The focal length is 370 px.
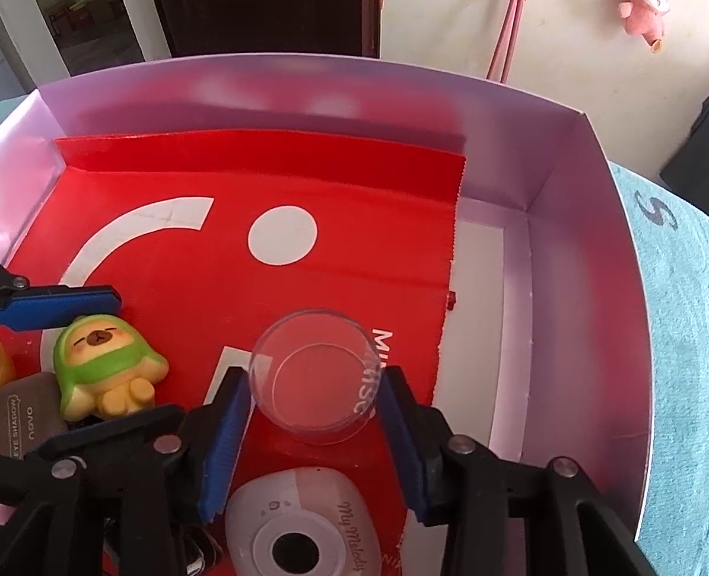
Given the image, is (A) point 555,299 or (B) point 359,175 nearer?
(A) point 555,299

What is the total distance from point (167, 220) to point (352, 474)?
0.489ft

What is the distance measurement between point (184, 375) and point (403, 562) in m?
0.112

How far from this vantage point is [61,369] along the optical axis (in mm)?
97

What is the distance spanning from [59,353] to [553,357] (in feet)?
0.610

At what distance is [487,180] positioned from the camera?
16.3cm

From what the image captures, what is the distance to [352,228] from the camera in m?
0.162

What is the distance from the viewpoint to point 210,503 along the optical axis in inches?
2.53

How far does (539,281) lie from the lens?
149 mm

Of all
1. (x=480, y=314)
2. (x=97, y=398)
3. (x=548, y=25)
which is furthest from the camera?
(x=548, y=25)

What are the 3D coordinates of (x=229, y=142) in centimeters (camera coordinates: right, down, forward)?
(-6.1, -7.3, 16.2)

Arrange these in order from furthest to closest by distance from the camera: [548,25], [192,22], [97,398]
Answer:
[192,22] → [548,25] → [97,398]

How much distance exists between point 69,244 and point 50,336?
0.059 m

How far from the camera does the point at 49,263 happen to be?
6.14 inches

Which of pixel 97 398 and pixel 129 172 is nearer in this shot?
pixel 97 398

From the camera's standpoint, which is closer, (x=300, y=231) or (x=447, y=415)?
(x=447, y=415)

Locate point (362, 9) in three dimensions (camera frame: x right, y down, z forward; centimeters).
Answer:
(3.7, -59.4, 61.1)

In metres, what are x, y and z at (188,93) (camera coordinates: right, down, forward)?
(-0.080, -0.097, 0.147)

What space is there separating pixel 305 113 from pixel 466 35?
1.029 m

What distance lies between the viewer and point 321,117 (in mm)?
152

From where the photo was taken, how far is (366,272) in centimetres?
15.3

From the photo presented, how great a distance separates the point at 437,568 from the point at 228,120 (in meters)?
0.215

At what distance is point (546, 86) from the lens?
89.5 centimetres
